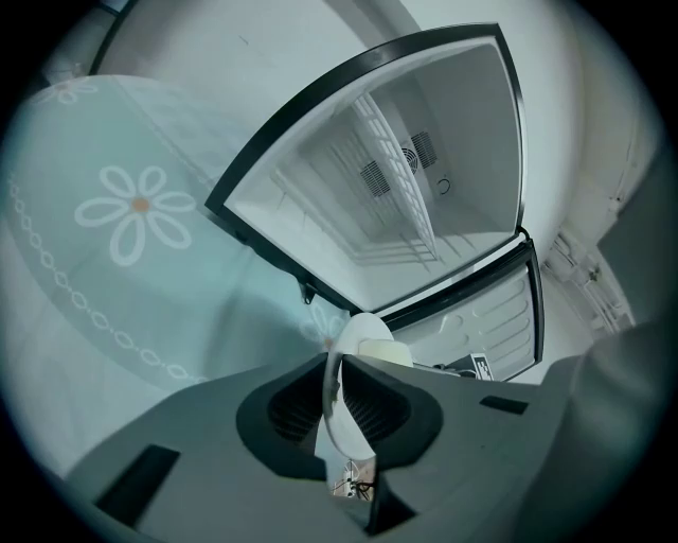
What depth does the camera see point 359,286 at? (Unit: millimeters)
I'd estimate 385 millimeters.
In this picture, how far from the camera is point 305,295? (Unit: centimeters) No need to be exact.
Depth: 28 centimeters.
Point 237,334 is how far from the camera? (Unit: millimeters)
150 millimeters from the camera.
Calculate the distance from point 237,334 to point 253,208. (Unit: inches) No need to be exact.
About 6 inches, straight-line.
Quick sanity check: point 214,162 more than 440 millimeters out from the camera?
no
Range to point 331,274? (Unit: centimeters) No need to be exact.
It's 30 centimeters away.
